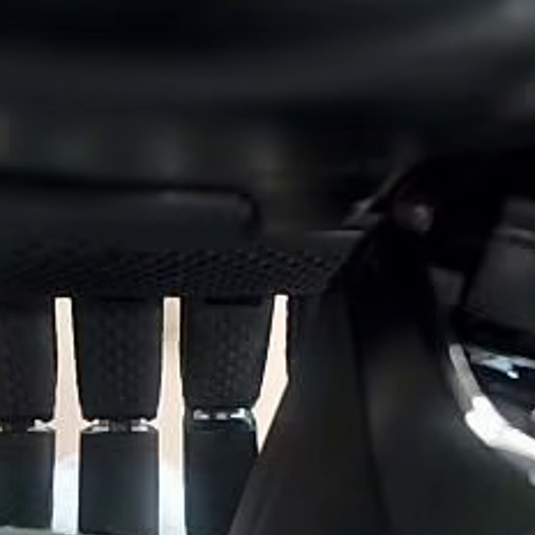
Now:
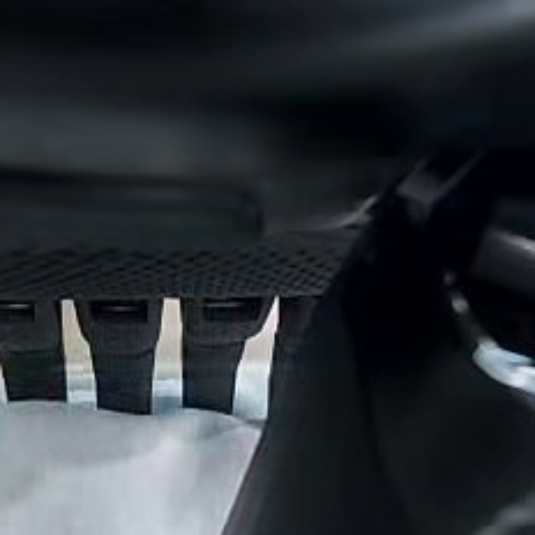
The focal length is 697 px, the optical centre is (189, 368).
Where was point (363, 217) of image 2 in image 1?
on the gripper
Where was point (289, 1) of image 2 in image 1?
on the gripper
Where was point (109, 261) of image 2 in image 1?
on the gripper
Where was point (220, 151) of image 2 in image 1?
on the gripper
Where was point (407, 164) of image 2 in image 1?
on the gripper
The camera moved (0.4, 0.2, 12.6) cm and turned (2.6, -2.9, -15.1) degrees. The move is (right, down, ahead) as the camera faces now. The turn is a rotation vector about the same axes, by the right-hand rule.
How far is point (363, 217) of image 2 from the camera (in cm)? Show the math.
In image 1: it moves with the camera, so can't triangulate
Depth by eye ≈ 7.1 cm
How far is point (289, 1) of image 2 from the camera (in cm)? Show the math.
In image 1: it moves with the camera, so can't triangulate
Depth by eye ≈ 4.8 cm
